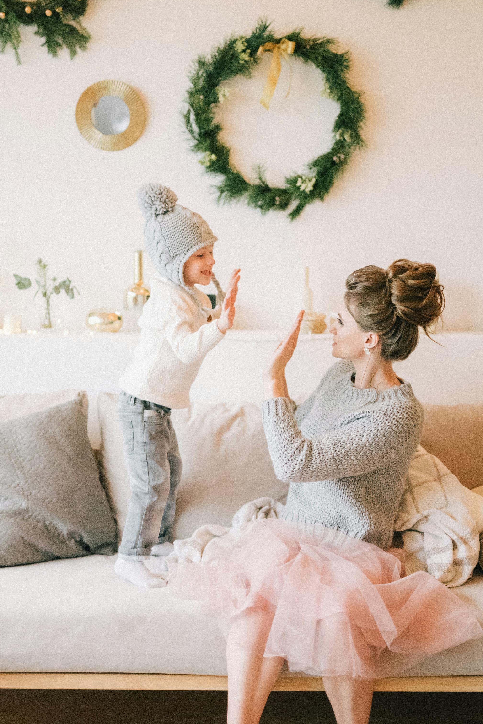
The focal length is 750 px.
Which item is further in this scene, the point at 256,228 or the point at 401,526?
the point at 256,228

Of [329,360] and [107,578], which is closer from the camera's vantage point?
[107,578]

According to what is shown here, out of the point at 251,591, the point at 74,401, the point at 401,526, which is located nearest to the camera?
the point at 251,591

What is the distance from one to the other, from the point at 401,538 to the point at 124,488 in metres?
0.82

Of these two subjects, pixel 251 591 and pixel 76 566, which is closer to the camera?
pixel 251 591

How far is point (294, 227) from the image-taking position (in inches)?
114

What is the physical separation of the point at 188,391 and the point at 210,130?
120cm

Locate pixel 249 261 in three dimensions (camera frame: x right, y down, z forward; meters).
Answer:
(0.03, -0.39, 2.90)

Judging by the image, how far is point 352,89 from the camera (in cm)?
283

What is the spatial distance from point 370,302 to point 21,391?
4.60 feet

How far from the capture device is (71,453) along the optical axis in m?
2.18

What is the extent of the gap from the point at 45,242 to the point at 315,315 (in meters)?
1.08

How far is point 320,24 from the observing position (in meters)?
2.84

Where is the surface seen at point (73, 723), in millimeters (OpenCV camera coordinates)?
(-448, 966, 1986)

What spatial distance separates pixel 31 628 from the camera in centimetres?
173

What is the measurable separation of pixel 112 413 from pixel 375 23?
1.77 meters

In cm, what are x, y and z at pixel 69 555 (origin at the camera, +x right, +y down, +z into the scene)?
(-48, 53, 207)

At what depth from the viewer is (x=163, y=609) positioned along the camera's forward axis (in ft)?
5.70

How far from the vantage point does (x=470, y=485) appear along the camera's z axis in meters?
2.21

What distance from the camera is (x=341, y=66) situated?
281 centimetres

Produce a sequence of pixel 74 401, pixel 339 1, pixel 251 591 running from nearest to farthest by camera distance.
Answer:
pixel 251 591 → pixel 74 401 → pixel 339 1

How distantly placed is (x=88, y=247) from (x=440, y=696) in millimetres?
1983

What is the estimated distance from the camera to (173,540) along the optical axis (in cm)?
216
